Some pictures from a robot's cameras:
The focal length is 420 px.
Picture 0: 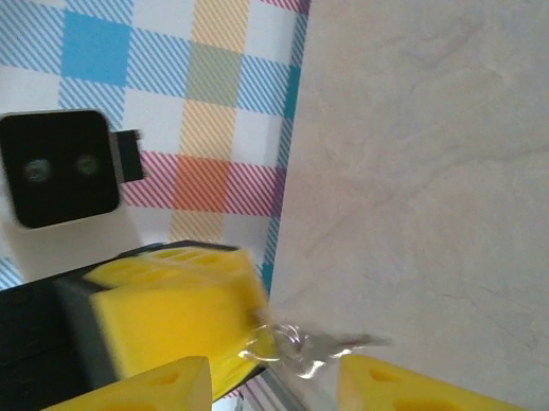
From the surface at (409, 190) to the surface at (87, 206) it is 33.3 cm.
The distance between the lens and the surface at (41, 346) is 13.5 cm.
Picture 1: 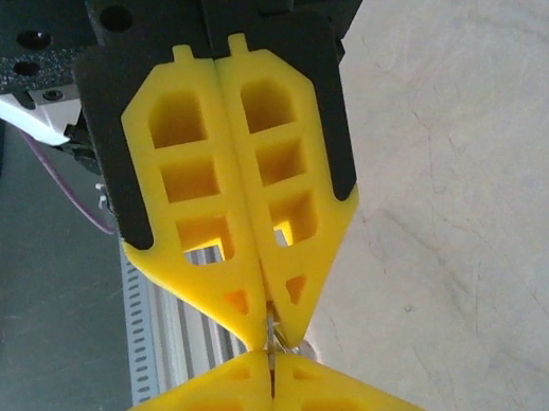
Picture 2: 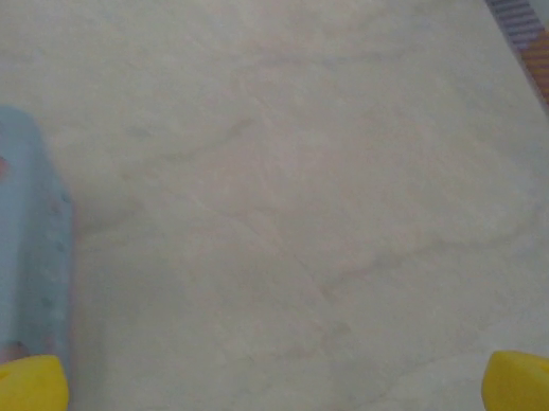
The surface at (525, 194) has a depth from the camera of 29.4 cm.
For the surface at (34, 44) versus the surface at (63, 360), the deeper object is the surface at (34, 44).
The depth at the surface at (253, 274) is 23.4 cm.
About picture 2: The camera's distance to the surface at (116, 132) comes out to 26.7 cm.
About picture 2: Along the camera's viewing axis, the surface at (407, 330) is 23.2 cm out.
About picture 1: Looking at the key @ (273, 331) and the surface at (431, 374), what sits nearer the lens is the key @ (273, 331).
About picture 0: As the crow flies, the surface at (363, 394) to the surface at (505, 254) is 30.0 cm.
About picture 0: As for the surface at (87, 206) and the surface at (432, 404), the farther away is the surface at (87, 206).
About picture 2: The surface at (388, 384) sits 21.6 cm from the camera.
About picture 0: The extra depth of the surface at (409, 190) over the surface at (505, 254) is 9.9 cm.
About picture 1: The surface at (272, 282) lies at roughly 8.8 cm from the camera.
